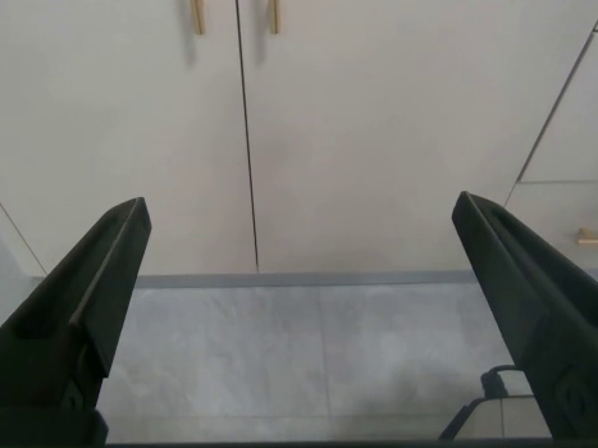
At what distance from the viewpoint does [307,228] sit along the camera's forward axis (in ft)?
2.281

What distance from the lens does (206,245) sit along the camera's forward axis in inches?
27.79

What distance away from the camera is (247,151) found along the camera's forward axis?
57.9 centimetres

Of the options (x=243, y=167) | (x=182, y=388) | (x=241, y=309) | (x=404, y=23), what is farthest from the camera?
(x=241, y=309)

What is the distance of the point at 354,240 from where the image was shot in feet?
2.373

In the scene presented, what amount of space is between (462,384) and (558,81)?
19.61 inches

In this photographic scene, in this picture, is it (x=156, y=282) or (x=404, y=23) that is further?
(x=156, y=282)

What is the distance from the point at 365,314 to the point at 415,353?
11.7 centimetres

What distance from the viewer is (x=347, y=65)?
50.3 cm

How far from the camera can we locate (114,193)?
0.612 meters

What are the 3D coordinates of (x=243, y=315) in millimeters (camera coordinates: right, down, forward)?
(-110, 180, 825)

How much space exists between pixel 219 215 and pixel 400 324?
1.359 feet

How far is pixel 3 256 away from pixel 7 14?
1.339ft

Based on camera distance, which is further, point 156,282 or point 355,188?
point 156,282

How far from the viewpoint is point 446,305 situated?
33.81 inches

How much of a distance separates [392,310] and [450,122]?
41.3 centimetres

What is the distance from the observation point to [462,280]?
884 millimetres

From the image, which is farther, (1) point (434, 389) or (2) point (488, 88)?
(1) point (434, 389)

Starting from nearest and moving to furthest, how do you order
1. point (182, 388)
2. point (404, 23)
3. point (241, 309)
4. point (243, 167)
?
point (404, 23)
point (243, 167)
point (182, 388)
point (241, 309)

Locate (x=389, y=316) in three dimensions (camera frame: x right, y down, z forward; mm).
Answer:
(177, 182, 836)

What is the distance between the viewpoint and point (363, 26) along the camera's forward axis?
47.1 cm

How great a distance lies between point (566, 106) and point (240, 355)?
24.94 inches

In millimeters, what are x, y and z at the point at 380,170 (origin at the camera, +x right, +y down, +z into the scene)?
(117, -77, 619)
